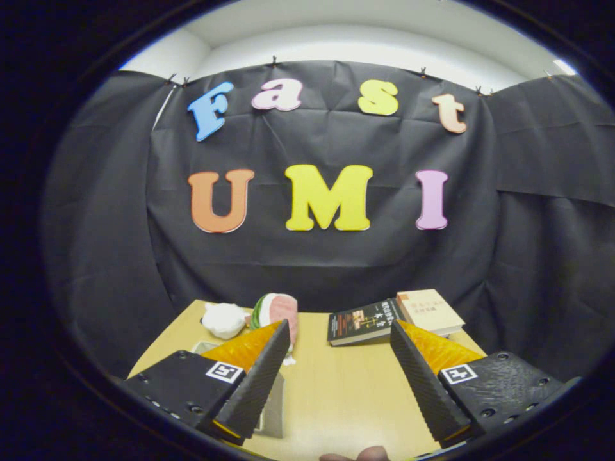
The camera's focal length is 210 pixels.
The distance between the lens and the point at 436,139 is 749 millimetres.
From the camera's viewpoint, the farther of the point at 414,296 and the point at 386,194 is the point at 386,194.
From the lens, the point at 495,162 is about 699 millimetres away.
